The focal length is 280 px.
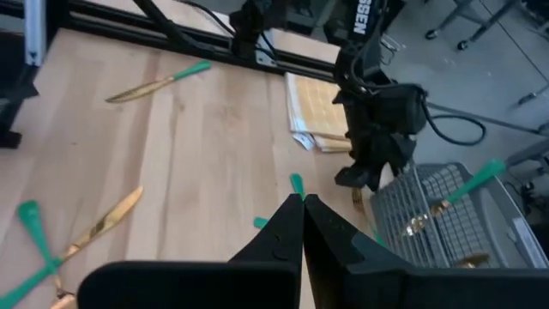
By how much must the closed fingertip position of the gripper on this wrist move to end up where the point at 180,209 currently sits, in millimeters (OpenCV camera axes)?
(-163, 66, 332)

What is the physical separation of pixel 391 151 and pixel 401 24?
3346 millimetres

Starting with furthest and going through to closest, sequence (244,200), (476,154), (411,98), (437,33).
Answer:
(437,33) → (476,154) → (244,200) → (411,98)

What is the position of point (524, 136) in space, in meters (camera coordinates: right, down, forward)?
(2.592, -0.206, 2.857)

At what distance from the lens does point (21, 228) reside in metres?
0.36

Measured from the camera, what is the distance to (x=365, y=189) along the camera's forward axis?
0.60 metres

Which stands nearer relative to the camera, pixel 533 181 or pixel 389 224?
pixel 389 224

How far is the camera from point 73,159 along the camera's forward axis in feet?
1.39

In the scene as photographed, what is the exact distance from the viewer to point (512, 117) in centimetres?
297.9

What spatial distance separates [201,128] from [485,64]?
13.641 feet

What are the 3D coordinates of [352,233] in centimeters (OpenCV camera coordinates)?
(2.0, 2.0, 7.2)

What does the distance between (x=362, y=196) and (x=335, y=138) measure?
0.14 meters

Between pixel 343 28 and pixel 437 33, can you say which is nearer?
pixel 343 28

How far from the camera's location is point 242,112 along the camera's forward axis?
590mm

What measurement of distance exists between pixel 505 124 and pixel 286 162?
330.6 cm

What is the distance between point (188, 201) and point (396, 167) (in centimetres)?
36.7

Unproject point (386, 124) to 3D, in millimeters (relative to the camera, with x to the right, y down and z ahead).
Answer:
(184, -54, 459)

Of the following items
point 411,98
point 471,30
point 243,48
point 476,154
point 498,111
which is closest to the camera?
point 411,98

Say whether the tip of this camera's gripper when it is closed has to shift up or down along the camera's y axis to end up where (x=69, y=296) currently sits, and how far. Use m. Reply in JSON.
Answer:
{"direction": "down", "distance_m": 0.154}

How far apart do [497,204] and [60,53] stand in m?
0.81

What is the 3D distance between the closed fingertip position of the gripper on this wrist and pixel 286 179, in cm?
43.5

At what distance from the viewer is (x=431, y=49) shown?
3.12 meters

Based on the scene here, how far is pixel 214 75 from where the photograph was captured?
2.013 ft

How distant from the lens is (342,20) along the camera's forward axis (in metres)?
0.44

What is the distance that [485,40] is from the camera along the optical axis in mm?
3817

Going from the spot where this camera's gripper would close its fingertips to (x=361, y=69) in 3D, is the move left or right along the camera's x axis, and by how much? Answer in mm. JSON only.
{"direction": "right", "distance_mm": 130}

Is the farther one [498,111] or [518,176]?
[498,111]
